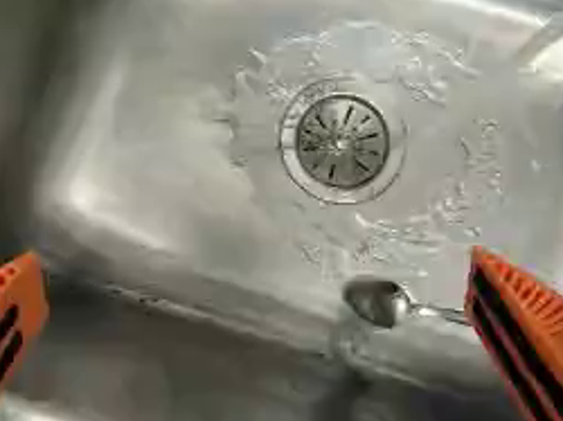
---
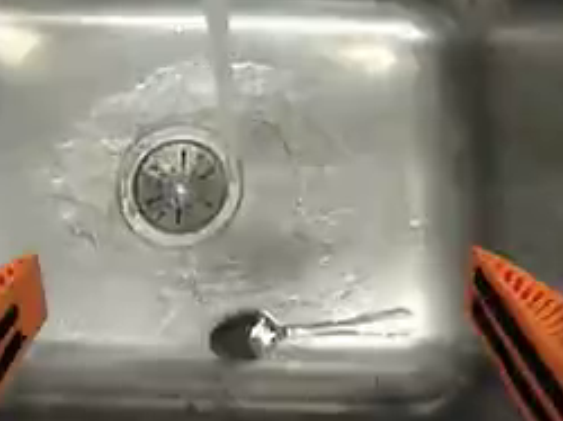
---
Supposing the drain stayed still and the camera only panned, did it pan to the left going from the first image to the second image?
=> no
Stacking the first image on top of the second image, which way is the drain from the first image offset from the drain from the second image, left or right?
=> right
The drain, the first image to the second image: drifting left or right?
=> left
